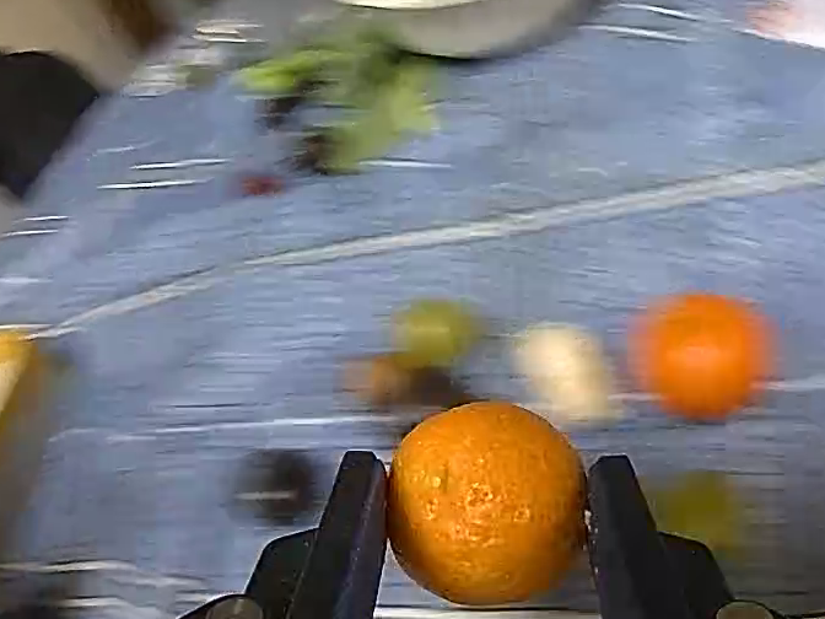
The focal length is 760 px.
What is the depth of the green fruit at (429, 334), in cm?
25.9
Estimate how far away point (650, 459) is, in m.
0.201
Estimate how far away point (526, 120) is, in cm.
33.4
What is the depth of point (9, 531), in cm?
28.5
